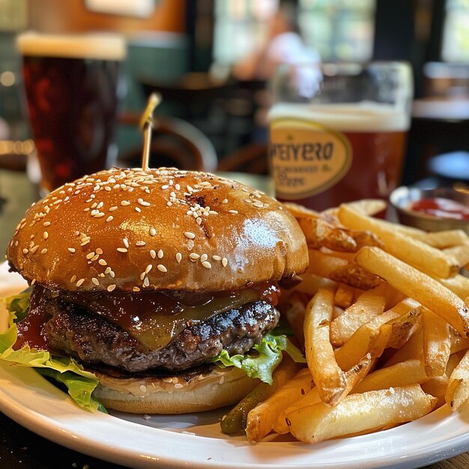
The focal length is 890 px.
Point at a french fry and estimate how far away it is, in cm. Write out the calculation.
Location: (359, 413)
Endpoints: (291, 428), (434, 398)
Apparent span = √((434 − 291)² + (428 − 398)²) = 146 px
True span ≈ 5.6 cm
Depth = focal length × true span ÷ apparent span = 890 × 5.6 ÷ 146 = 34.1 cm
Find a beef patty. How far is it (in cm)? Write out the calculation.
Location: (135, 356)
Endpoints: (46, 336), (275, 324)
Apparent span = √((275 − 46)² + (336 − 324)²) = 229 px
True span ≈ 9.7 cm
Depth = focal length × true span ÷ apparent span = 890 × 9.7 ÷ 229 = 37.7 cm
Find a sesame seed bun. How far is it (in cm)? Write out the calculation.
Location: (155, 235)
Endpoints: (13, 235), (301, 233)
Apparent span = √((301 − 13)² + (235 − 233)²) = 288 px
True span ≈ 12.1 cm
Depth = focal length × true span ÷ apparent span = 890 × 12.1 ÷ 288 = 37.4 cm
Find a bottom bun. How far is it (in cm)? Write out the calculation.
Location: (174, 392)
Endpoints: (95, 396), (258, 381)
Apparent span = √((258 − 95)² + (396 − 381)²) = 164 px
True span ≈ 6.9 cm
Depth = focal length × true span ÷ apparent span = 890 × 6.9 ÷ 164 = 37.4 cm
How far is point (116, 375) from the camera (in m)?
0.373
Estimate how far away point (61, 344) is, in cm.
37.8
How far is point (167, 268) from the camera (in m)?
0.361
